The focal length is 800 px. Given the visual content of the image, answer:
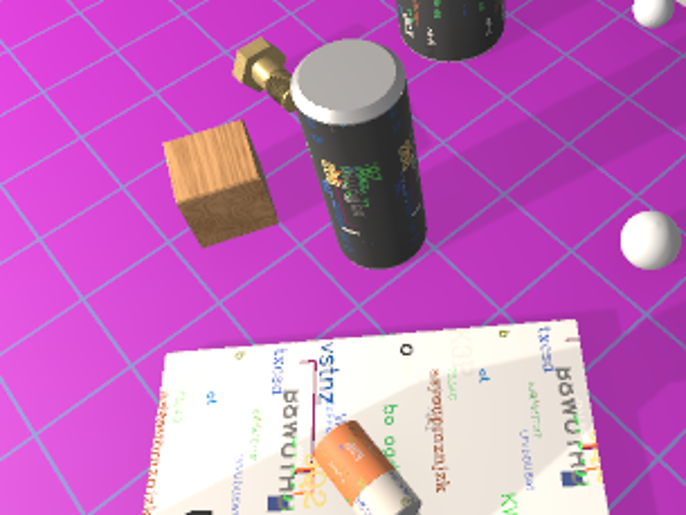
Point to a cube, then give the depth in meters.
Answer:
(219, 183), 0.458 meters

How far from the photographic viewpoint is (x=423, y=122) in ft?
1.703

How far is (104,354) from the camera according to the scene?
46.8cm

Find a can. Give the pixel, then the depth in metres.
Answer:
[363,149], 0.371 metres

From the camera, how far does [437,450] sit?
0.393 m

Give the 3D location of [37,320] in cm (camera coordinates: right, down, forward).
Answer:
(-16.8, 3.5, 48.7)

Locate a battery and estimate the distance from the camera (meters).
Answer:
(367, 480), 0.366 meters

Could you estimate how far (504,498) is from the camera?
0.375 m

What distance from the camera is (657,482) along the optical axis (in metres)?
0.376

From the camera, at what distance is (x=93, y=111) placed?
0.570 meters

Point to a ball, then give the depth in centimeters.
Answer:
(651, 239), 41.1 centimeters

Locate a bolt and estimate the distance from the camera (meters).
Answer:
[264, 70], 0.532 meters

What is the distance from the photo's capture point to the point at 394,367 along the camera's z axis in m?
0.420

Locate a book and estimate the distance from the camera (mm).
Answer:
[450, 439], 395 mm

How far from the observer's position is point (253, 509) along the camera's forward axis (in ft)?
1.297
